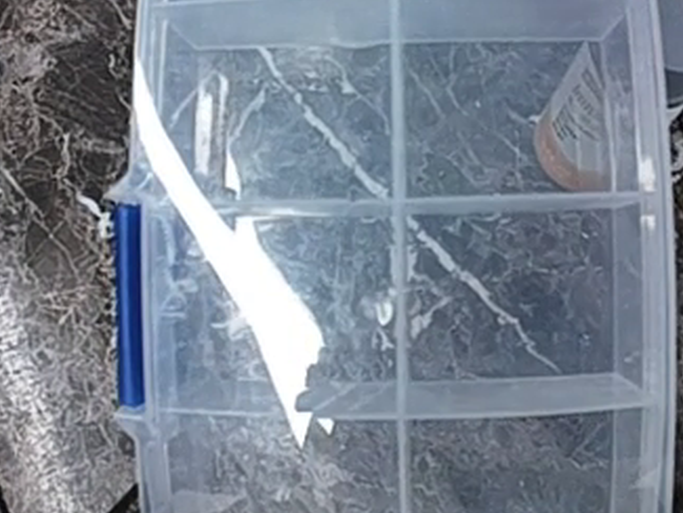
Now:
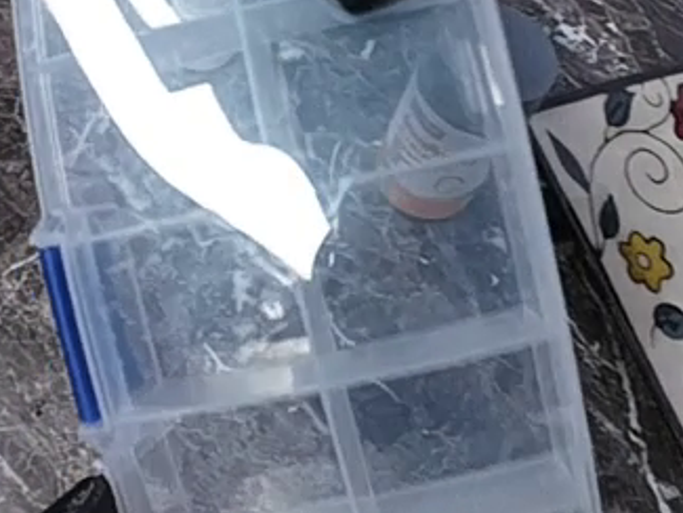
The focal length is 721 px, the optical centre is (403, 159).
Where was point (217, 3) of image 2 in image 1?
moved
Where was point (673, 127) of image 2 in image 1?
out of view
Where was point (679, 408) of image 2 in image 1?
out of view
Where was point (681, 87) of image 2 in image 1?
out of view
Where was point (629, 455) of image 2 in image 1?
out of view
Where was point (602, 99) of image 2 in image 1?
out of view
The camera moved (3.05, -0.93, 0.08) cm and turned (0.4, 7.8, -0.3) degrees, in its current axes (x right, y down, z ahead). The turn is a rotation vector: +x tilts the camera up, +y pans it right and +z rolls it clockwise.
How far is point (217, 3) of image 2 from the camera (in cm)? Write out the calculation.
In image 1: it moved, so can't triangulate
Depth: about 9.0 cm
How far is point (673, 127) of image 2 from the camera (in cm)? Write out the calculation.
In image 1: out of view, so can't triangulate
Depth: about 41.8 cm
